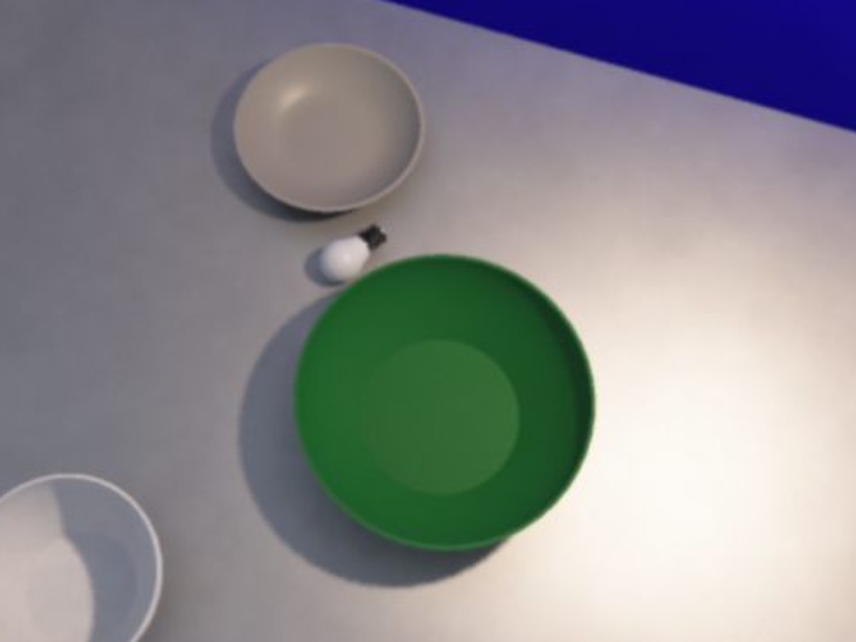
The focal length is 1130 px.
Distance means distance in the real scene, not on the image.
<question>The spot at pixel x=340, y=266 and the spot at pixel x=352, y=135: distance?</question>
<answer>0.117 m</answer>
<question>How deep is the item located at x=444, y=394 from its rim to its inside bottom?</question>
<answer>0.054 m</answer>
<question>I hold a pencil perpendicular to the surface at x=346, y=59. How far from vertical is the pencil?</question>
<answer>51°</answer>
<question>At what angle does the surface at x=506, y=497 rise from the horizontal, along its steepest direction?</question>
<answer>45°</answer>
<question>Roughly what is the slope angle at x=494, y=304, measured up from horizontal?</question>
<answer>51°</answer>
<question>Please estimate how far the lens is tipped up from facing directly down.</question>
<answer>19°</answer>
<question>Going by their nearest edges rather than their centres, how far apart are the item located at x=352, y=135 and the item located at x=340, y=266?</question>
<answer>0.015 m</answer>
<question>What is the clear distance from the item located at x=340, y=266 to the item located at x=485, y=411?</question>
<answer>0.031 m</answer>
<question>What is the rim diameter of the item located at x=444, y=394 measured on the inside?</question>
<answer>0.187 m</answer>
